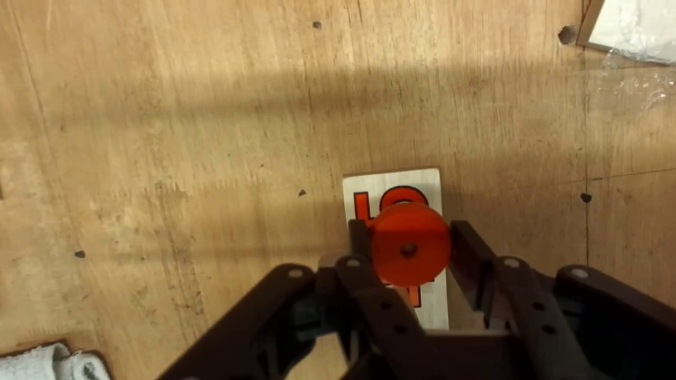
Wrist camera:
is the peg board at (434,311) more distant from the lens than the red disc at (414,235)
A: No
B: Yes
B: Yes
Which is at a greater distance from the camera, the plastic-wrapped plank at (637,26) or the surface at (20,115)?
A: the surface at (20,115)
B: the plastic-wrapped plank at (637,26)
A: the surface at (20,115)
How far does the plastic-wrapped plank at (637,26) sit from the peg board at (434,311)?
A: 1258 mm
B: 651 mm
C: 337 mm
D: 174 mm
D: 174 mm
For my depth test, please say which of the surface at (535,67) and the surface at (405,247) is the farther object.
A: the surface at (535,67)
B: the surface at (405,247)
A: the surface at (535,67)
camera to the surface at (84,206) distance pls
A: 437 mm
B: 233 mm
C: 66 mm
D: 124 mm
B: 233 mm
